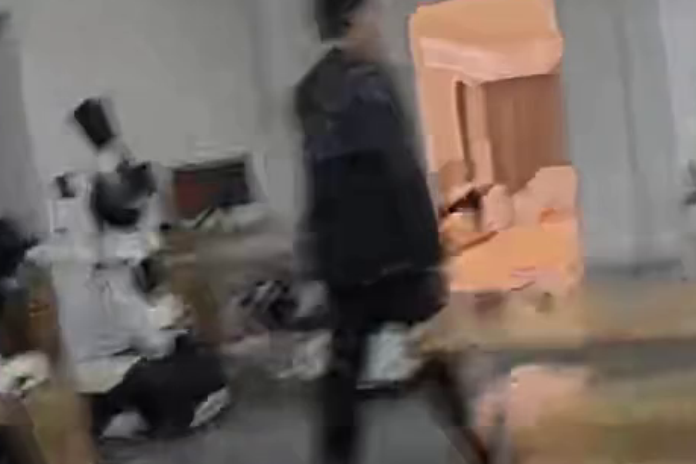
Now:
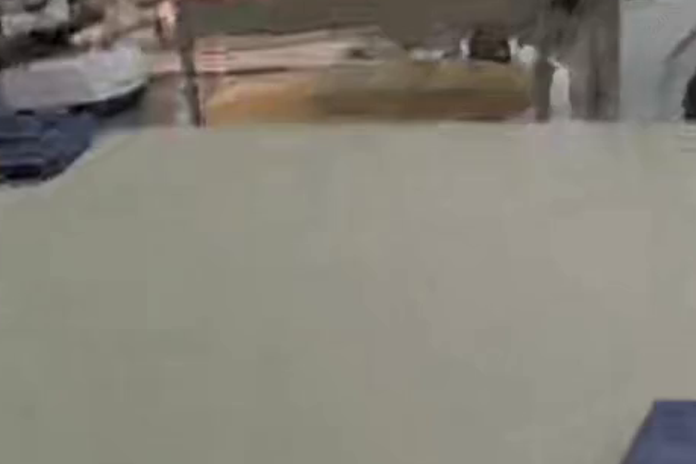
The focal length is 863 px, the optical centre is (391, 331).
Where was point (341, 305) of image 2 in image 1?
out of view
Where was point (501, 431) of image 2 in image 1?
out of view
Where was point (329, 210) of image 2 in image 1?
out of view
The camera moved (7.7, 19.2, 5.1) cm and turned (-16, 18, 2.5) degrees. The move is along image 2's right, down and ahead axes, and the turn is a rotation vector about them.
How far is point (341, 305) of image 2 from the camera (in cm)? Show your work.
Match in image 1: out of view, so can't triangulate
Depth ≈ 62.1 cm
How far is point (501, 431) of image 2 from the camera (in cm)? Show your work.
Match in image 1: out of view, so can't triangulate
Depth ≈ 47.1 cm
